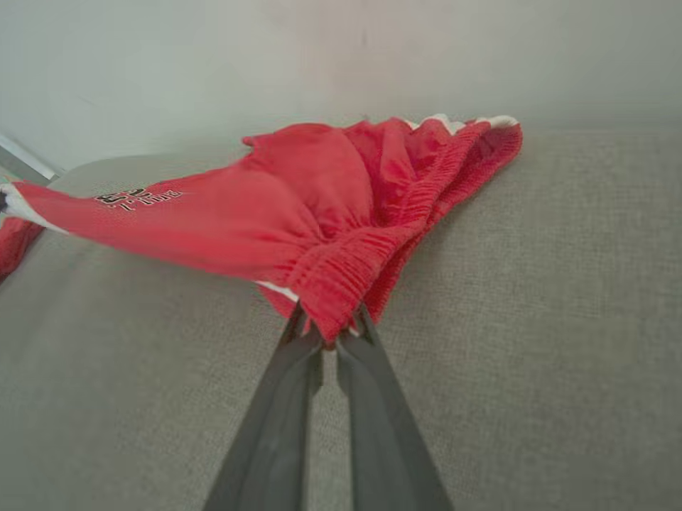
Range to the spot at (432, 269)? 176 millimeters
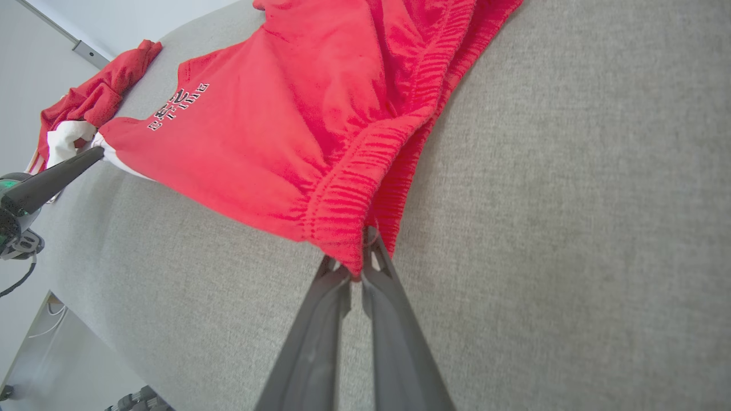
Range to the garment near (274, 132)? 151 millimeters
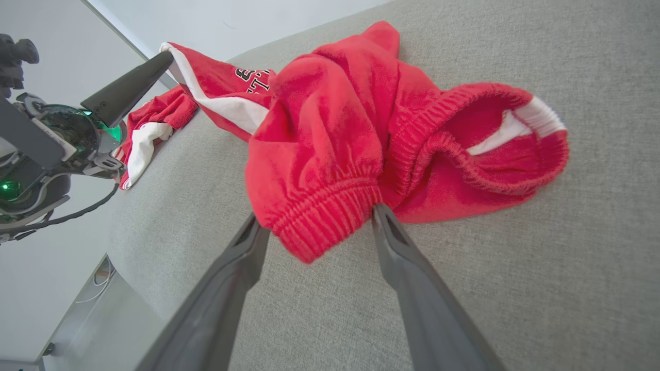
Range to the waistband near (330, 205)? 89 millimeters
